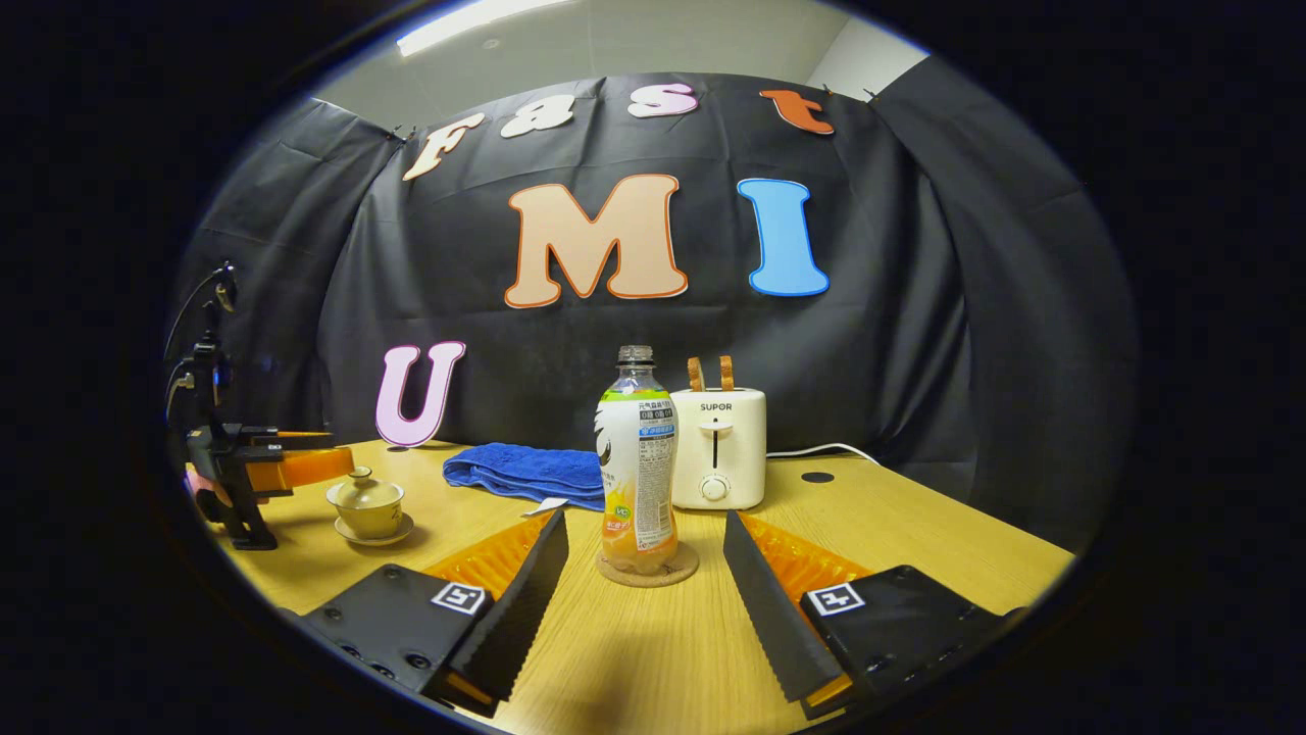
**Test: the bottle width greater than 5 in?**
no

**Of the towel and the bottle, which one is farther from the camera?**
the towel

